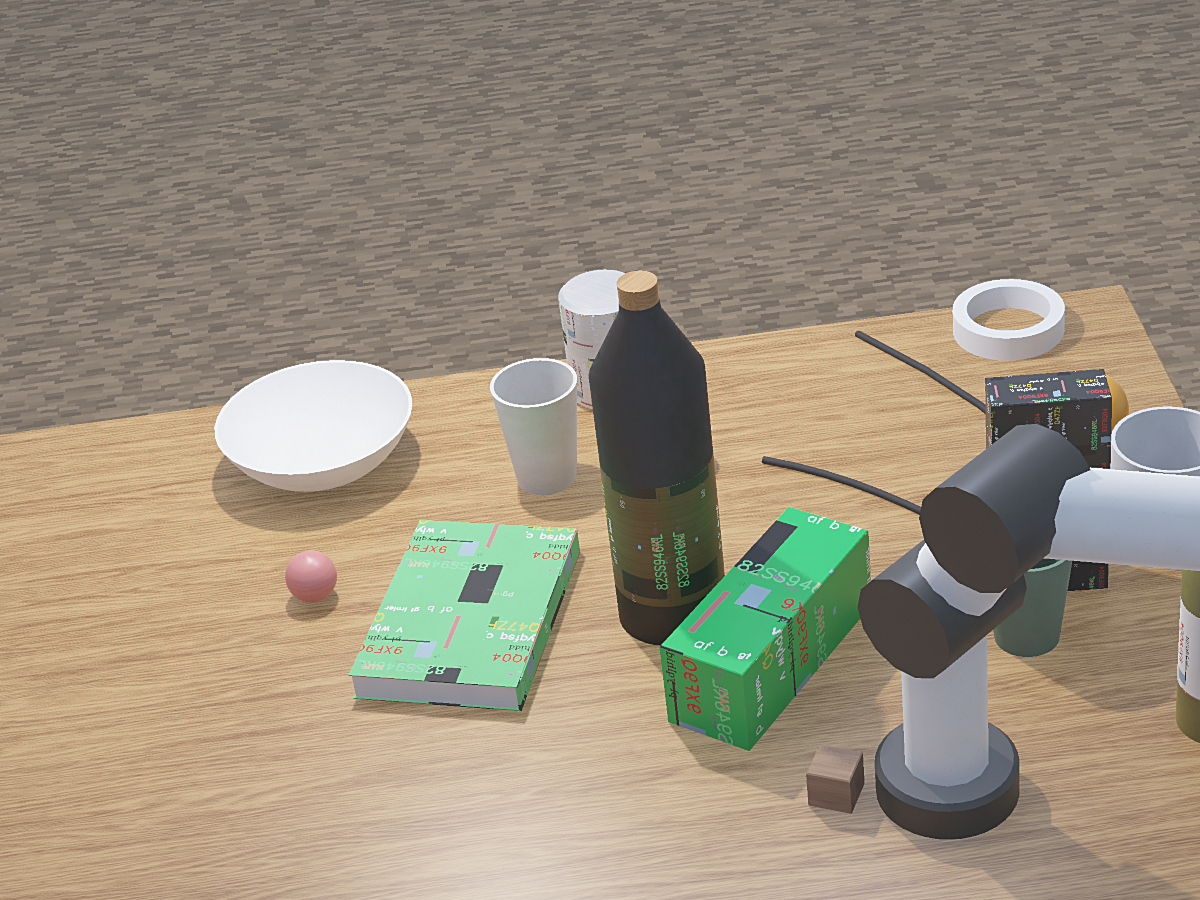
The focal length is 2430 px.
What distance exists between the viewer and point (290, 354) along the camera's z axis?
4036 mm

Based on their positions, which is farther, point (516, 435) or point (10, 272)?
point (10, 272)

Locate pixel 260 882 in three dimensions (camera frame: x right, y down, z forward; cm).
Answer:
(-24.5, 31.2, 174.9)

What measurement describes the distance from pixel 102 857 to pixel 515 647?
0.351 meters

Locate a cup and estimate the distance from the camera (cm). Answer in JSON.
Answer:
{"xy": [539, 422], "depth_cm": 204.5}

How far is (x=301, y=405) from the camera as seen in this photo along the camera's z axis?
2.216 m

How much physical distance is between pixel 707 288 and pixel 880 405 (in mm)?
1927

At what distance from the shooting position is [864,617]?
164.9 cm

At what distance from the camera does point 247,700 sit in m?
1.917

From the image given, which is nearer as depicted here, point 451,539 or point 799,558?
point 799,558

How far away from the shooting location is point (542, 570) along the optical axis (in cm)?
197.4

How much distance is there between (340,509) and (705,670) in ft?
1.512

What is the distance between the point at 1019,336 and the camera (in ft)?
7.160

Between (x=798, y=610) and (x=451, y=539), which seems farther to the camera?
(x=451, y=539)

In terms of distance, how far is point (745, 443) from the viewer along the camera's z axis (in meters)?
2.132

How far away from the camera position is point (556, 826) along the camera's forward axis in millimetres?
1765

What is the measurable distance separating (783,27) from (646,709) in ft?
10.446

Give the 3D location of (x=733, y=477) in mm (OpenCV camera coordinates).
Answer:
(115, 24, 2093)

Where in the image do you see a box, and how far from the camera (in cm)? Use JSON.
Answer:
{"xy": [765, 628], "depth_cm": 180.5}
